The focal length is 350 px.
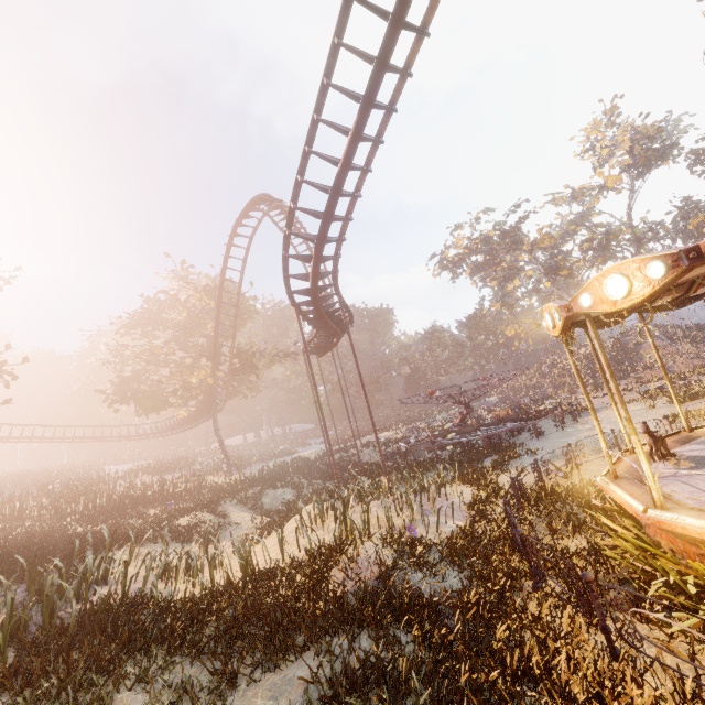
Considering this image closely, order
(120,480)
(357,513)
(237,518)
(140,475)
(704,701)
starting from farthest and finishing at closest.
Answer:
(140,475) > (120,480) > (237,518) > (357,513) > (704,701)

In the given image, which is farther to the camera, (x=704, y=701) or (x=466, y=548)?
(x=466, y=548)

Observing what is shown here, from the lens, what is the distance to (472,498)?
494 inches

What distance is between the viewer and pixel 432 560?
26.7ft

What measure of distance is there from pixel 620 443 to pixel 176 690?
16969mm

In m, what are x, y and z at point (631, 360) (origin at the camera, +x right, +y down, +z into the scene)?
(33.17, 0.98, 41.88)

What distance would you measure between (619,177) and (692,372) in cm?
3225

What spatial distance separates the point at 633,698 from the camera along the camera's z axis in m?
4.40

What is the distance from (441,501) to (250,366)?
24638 mm

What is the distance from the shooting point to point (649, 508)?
577 cm

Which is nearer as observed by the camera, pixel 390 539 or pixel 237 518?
pixel 390 539

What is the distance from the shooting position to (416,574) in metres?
7.91

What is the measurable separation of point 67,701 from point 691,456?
1186cm

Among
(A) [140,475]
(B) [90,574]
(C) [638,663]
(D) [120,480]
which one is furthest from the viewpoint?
(A) [140,475]

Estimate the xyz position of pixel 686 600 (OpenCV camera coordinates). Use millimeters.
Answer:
(5065, 3763, 5340)

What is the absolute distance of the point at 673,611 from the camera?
5340mm

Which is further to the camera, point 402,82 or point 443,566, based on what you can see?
point 402,82

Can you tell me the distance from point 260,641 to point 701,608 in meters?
6.81

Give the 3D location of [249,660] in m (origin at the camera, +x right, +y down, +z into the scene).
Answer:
(-1.84, 5.51, 6.31)

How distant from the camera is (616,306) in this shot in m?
5.30

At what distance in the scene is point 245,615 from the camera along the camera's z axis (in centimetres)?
757

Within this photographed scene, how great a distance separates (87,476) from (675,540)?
139 feet

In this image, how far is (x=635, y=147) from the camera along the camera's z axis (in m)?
47.2
